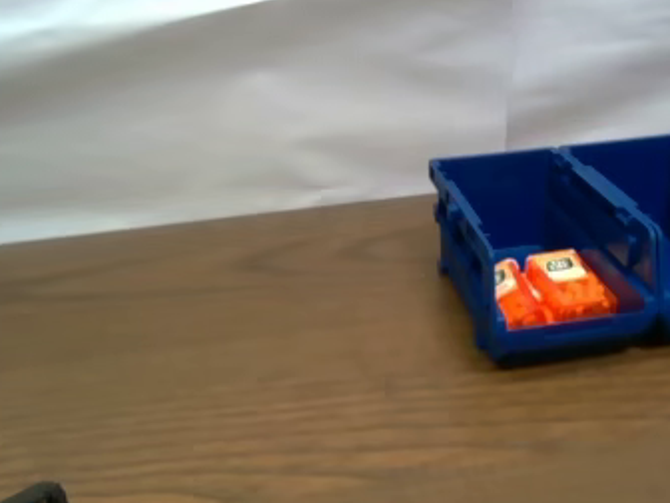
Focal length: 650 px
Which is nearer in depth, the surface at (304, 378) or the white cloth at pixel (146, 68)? The surface at (304, 378).
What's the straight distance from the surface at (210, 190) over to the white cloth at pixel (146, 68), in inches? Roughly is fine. About 5in.
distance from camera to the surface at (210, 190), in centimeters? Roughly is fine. About 62cm.
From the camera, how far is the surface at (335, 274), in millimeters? About 517mm.
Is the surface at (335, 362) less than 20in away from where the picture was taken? Yep.
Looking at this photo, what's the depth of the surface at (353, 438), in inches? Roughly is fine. About 14in.
